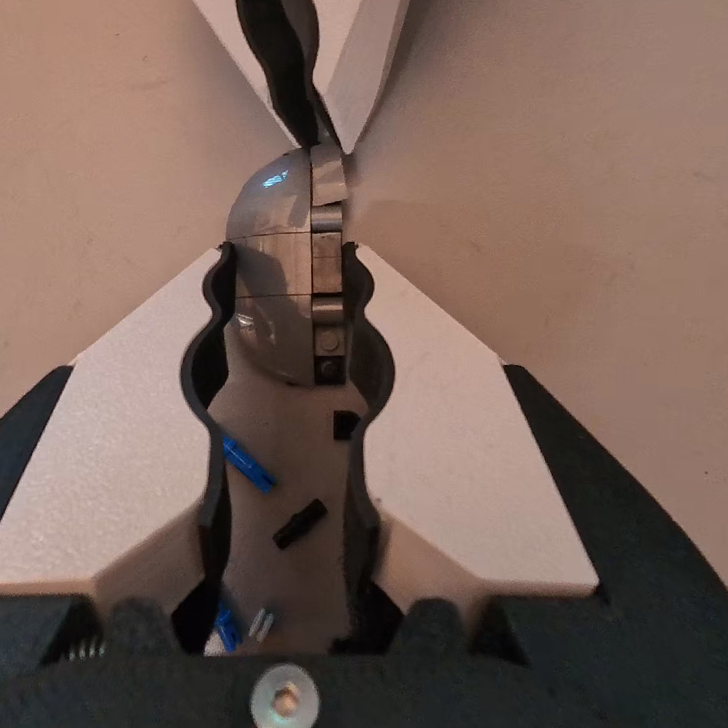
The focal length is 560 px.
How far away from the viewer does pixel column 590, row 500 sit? around 7.8cm
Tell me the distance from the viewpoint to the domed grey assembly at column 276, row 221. around 14.6cm
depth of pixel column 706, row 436 around 16.6cm
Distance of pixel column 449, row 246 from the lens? around 15.9cm
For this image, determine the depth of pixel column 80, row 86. around 14.9cm
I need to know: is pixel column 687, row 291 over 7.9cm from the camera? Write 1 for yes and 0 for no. 1
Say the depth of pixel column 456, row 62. around 15.6cm
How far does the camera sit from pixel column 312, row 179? around 14.6cm
